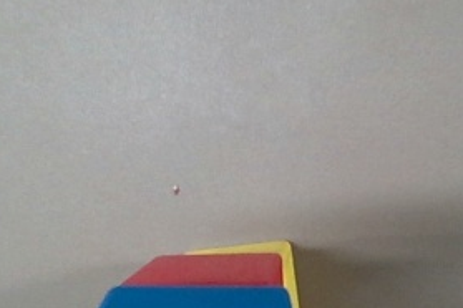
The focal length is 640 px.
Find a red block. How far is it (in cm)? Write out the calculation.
Location: (221, 265)
Opposite edges: (140, 269), (281, 269)
Apparent size = 281 − 140 = 141 px
Real size ≈ 5.0 cm
Depth = focal length × real size / apparent size = 640 × 5.0 / 141 = 22.7 cm
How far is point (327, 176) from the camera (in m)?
0.280
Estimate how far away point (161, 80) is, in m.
0.284
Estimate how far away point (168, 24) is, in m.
0.281
